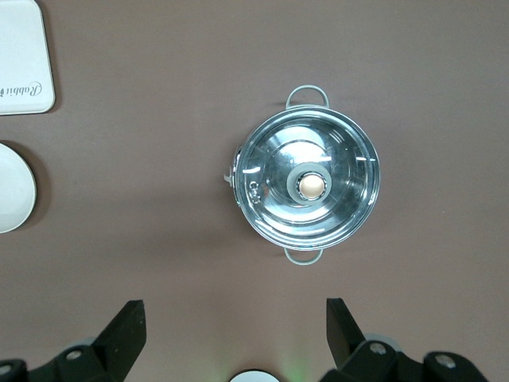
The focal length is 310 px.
lateral delta fingertips to the lidded steel pot near (x=306, y=184)
Use a full sentence. Answer: The side offset from the fingertips to the lidded steel pot near (x=306, y=184) works out to 3.5 inches right.
From the camera's perspective on the wrist, up or down to point at the lidded steel pot near (x=306, y=184)? Use a full sentence. Answer: For the fingers to point right at the lidded steel pot near (x=306, y=184), the wrist-cam view says move up.
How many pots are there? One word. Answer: One
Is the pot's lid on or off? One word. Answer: On
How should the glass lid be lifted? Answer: By the knob, gently and straight up.
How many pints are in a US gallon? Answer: There are 8 pints in a US gallon.
